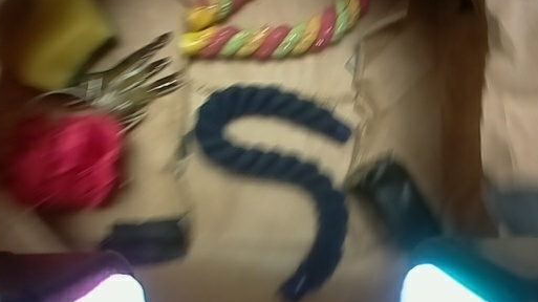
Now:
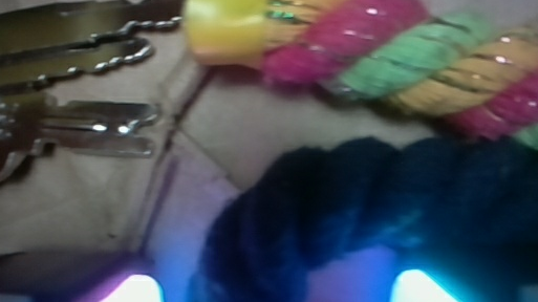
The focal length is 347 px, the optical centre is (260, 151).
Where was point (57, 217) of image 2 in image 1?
[157, 121]
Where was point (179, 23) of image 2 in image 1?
[179, 48]
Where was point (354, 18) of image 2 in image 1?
[220, 33]
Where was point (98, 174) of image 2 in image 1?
[166, 102]
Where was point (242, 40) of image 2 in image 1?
[196, 47]
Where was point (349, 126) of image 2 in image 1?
[232, 61]
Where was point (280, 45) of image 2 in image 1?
[206, 45]
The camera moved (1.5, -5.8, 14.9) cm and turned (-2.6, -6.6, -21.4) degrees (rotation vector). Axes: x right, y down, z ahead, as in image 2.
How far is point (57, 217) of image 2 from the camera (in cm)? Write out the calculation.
Same point in image 1: (157, 121)
Lens distortion: too large to triangulate
Depth by eye ≈ 6.7 cm
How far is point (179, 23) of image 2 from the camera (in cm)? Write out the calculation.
Same point in image 1: (179, 48)
Lens distortion: small
Corrected for the turn = (179, 48) rotated by (2.6, 6.6, 21.4) degrees = (264, 17)
Shift in x = 264 - 179 = 85 px
Pixels from centre = 264 - 260 = 4 px
Depth = (focal length * move right - pixels from centre * move ahead) / shift = (347 * 1.5 - 4 * 14.9) / 85 = (520.5 - 59.6) / 85 = 460.9 / 85 = 5.4 cm
